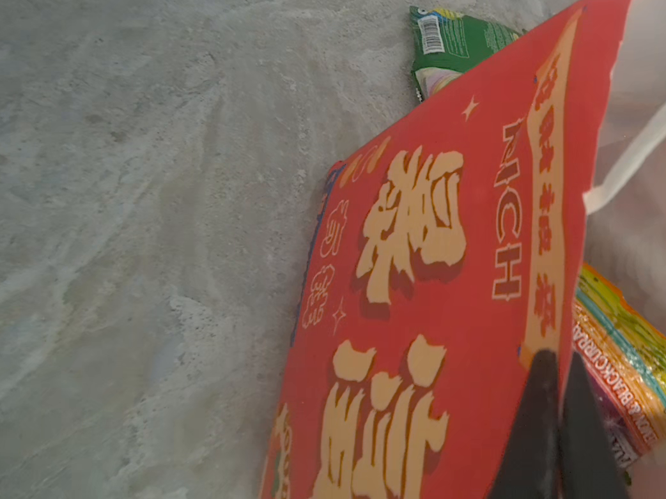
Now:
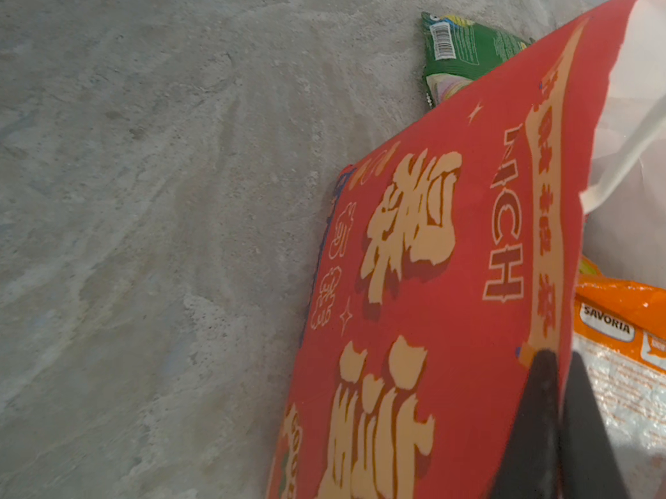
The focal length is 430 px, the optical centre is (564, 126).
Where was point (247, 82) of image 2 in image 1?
[231, 82]
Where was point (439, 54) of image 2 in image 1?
[427, 48]
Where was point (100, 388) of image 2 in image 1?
[86, 390]
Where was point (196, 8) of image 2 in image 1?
[177, 9]
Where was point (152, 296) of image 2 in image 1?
[137, 297]
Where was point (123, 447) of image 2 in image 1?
[111, 448]
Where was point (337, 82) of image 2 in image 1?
[323, 80]
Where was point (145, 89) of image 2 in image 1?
[126, 92]
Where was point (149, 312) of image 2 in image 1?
[135, 314]
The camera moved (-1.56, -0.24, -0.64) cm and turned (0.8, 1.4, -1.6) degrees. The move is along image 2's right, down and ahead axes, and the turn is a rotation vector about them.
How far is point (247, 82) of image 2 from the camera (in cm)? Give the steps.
In image 1: (231, 82)
Lens distortion: small
Corrected for the turn = (231, 82) rotated by (-0.8, -1.4, 1.6) degrees = (216, 78)
Shift in x = 216 − 247 = -31 px
Pixels from centre = 216 − 564 = -348 px
Depth = (focal length × move right − pixels from centre × move ahead) / shift = (430 × (-1.56) − (-348) × (-0.64)) / (-31) = (-670.8 − 222.72) / (-31) = -893.52 / (-31) = 28.8 cm
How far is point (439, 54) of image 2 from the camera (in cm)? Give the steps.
In image 1: (427, 48)
Lens distortion: small
Corrected for the turn = (427, 48) rotated by (-0.8, -1.4, 1.6) degrees = (418, 50)
Shift in x = 418 − 439 = -21 px
Pixels from centre = 418 − 564 = -146 px
Depth = (focal length × move right − pixels from centre × move ahead) / shift = (430 × (-1.56) − (-146) × (-0.64)) / (-21) = (-670.8 − 93.44) / (-21) = -764.24 / (-21) = 36.4 cm
